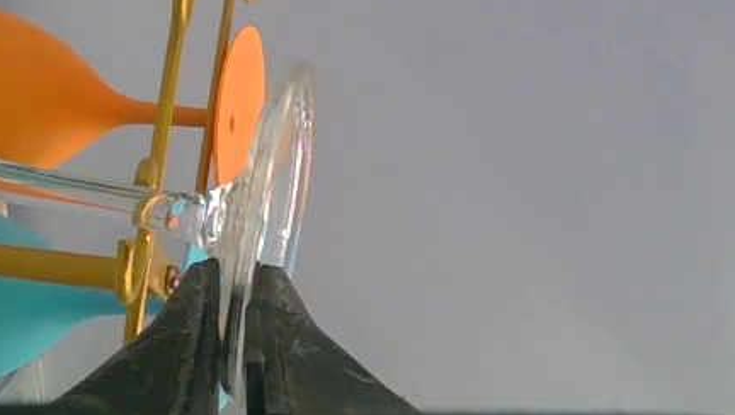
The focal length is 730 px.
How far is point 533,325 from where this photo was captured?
2.634 feet

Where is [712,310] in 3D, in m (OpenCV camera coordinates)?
(0.334, 0.101, 0.783)

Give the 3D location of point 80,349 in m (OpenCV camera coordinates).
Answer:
(-0.353, 0.175, 0.862)

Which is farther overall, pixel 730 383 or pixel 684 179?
pixel 730 383

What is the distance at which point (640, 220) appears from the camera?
0.745 meters

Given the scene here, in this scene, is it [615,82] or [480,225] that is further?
[480,225]

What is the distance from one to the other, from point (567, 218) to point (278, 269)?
652 mm

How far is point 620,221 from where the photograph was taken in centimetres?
74.7

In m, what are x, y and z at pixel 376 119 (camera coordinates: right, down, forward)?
(0.006, -0.085, 0.716)

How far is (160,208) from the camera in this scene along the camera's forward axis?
0.496 feet

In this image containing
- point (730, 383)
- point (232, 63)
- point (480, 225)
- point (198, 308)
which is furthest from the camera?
point (730, 383)

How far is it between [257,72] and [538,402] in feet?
2.115

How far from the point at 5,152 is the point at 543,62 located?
0.523 m

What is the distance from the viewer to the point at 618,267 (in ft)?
2.520

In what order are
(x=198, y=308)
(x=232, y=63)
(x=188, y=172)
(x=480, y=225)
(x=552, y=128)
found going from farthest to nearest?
(x=480, y=225)
(x=552, y=128)
(x=188, y=172)
(x=232, y=63)
(x=198, y=308)

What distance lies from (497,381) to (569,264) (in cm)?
16.0

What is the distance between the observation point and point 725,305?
2.559ft

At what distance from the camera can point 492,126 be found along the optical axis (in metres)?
0.713

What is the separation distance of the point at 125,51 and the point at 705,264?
0.602 meters

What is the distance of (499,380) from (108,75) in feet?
1.739

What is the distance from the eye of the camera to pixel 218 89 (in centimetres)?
25.7

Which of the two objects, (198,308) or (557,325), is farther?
(557,325)

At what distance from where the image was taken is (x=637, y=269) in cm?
76.8
